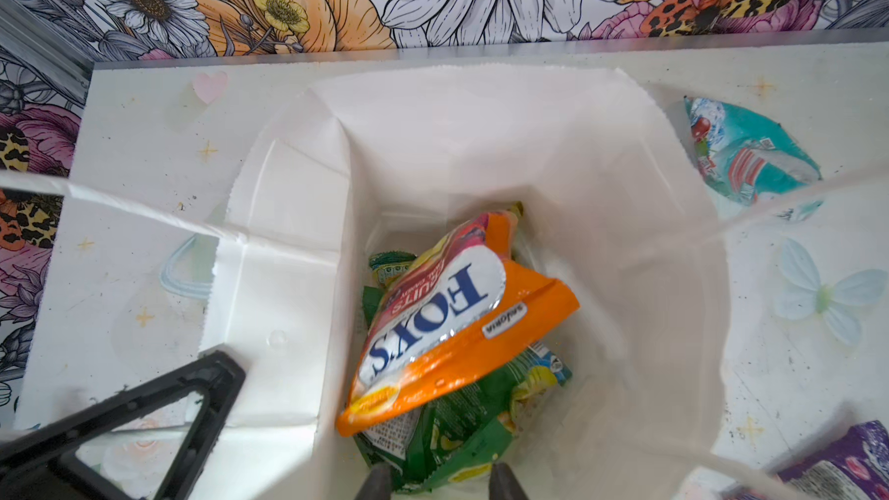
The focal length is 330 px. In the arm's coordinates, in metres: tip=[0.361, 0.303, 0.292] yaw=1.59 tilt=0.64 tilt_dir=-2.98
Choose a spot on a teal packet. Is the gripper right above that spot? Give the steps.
Teal packet: pixel (743, 153)
Spot straight below the gripper: (453, 417)
Offset right in the image ≈ 0.269 m
Offset up in the image ≈ 0.208 m
Image right, in the arm's axes = (cos(yaw), sin(yaw)) = (cos(1.59), sin(1.59)) = (-0.019, 1.000)
Image up, in the arm's axes = (-sin(yaw), cos(yaw)) = (-1.000, -0.019)
Move = offset right × image right + offset up × image up = 0.269 × (-0.019, 1.000) + 0.208 × (-1.000, -0.019) = (-0.213, 0.265) m
Target = tip + move = (0.361, 0.303) + (-0.213, 0.265) = (0.148, 0.568) m
Length of the move = √((-0.213)² + 0.265²) = 0.340 m
Lined up (within 0.02 m)? 0.340 ≥ 0.02, so no
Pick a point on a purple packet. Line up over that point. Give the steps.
Purple packet: pixel (822, 492)
Spot straight below the gripper: (453, 417)
Offset right in the image ≈ 0.329 m
Offset up in the image ≈ -0.082 m
Image right, in the arm's axes = (cos(yaw), sin(yaw)) = (cos(1.59), sin(1.59)) = (-0.019, 1.000)
Image up, in the arm's axes = (-sin(yaw), cos(yaw)) = (-1.000, -0.019)
Move = offset right × image right + offset up × image up = 0.329 × (-0.019, 1.000) + (-0.082) × (-1.000, -0.019) = (0.076, 0.331) m
Target = tip + move = (0.361, 0.303) + (0.076, 0.331) = (0.437, 0.634) m
Length of the move = √(0.076² + 0.331²) = 0.340 m
Lined up before moving (within 0.02 m)? 0.340 ≥ 0.02, so no
